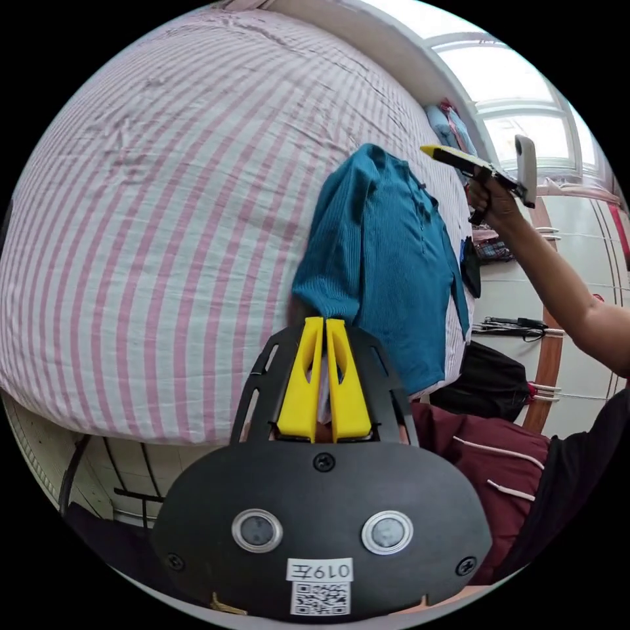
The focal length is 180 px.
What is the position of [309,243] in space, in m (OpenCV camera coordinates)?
(-0.013, -0.111, 0.261)

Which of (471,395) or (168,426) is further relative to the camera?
(471,395)

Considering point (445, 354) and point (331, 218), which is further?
point (445, 354)

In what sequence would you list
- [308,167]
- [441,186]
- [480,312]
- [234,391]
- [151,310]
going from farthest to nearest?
[480,312]
[441,186]
[308,167]
[234,391]
[151,310]

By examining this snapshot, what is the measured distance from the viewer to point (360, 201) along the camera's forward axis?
28.6 cm

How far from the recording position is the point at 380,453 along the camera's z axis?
0.05 metres

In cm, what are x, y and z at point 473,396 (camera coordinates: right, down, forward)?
(130.9, 65.9, 114.4)

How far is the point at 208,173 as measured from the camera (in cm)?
16.2

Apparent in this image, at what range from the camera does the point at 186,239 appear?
0.549ft

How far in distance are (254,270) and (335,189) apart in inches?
7.43

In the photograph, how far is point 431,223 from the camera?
1.678ft

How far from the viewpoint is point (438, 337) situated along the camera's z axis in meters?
0.55

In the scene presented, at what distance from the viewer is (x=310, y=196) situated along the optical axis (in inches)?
9.96

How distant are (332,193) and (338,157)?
0.396 ft

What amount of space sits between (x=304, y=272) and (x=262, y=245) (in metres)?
0.07

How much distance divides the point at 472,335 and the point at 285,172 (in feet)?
6.23

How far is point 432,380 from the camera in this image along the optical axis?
533 mm

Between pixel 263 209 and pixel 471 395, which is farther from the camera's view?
pixel 471 395

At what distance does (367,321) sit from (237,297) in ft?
0.74

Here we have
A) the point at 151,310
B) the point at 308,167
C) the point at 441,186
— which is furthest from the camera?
the point at 441,186

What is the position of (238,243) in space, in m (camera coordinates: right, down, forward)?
(-0.099, -0.093, 0.207)

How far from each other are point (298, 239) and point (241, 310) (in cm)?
12.8

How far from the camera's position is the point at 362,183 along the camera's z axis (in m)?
0.27
